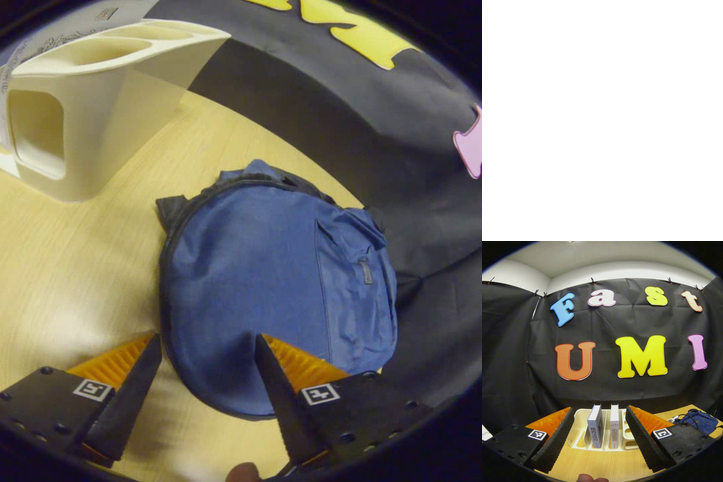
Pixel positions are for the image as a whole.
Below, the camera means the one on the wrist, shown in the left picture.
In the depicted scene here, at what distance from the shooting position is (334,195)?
509 millimetres

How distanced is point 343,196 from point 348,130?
208 mm

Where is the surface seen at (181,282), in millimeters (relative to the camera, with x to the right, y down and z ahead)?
(-48, 37, 170)

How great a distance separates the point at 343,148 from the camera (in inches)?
17.69

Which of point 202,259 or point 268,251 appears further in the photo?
point 268,251

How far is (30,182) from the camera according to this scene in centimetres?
14.6

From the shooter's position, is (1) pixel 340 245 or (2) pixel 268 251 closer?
(2) pixel 268 251

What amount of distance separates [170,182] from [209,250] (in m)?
0.125

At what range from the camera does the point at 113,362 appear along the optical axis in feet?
0.276

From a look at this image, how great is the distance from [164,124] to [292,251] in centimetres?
28.6

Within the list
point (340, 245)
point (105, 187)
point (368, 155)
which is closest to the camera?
point (105, 187)

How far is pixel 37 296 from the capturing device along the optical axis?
0.407 ft

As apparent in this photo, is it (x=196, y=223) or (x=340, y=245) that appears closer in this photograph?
(x=196, y=223)

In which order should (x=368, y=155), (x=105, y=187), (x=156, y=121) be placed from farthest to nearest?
(x=368, y=155) > (x=156, y=121) > (x=105, y=187)

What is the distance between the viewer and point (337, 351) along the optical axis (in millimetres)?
206

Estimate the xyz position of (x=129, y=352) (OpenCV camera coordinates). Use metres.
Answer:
(-0.064, 0.074, 0.101)

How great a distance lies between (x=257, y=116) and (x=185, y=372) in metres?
0.550

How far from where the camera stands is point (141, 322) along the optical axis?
0.170m

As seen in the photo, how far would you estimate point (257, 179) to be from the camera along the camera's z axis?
0.251m

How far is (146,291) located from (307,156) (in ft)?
1.710

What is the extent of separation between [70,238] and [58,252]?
0.020 m

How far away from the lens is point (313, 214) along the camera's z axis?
0.271 meters

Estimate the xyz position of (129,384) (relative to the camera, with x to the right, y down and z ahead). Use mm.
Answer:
(-49, 75, 71)
